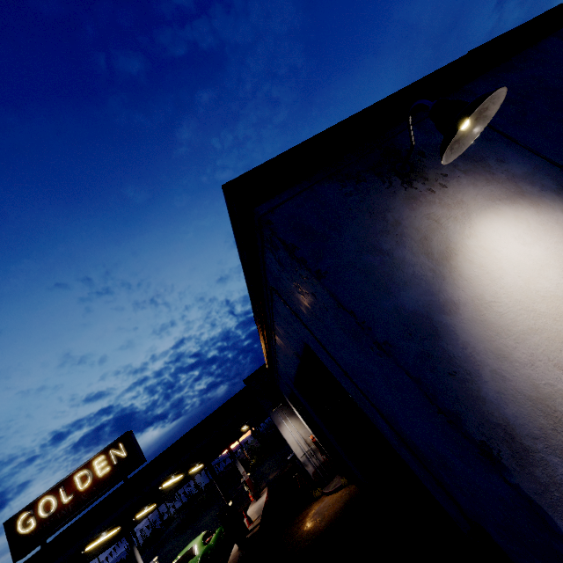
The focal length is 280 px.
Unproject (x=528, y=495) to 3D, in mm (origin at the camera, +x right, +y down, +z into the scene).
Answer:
(1144, 993, 1305)

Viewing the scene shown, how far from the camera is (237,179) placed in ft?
6.87

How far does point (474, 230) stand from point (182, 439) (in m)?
12.2

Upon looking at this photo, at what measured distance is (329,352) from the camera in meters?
2.54

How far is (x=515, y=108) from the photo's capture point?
2.62m

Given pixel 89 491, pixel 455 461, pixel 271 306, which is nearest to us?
pixel 455 461

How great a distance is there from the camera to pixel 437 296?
1.76 m

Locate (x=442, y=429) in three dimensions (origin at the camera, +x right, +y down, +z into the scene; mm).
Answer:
(908, 839, 1593)

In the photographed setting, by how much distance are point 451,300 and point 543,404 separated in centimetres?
67

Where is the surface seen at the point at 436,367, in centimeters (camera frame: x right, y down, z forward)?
(86, 48, 156)

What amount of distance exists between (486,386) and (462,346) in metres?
0.23

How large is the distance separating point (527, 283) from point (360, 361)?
3.86 feet

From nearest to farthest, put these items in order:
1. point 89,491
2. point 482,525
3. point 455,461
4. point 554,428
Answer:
point 554,428
point 455,461
point 482,525
point 89,491

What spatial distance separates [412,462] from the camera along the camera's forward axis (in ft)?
7.86

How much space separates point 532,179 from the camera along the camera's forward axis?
221cm

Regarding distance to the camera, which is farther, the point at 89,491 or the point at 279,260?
the point at 89,491

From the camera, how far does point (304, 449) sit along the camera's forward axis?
35.6 ft

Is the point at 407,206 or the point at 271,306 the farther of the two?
the point at 271,306

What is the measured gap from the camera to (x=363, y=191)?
2154 millimetres

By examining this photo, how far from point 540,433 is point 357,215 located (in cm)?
159

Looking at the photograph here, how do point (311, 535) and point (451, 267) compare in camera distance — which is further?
point (311, 535)

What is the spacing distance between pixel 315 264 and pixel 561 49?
3.95 metres

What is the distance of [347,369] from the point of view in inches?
95.0
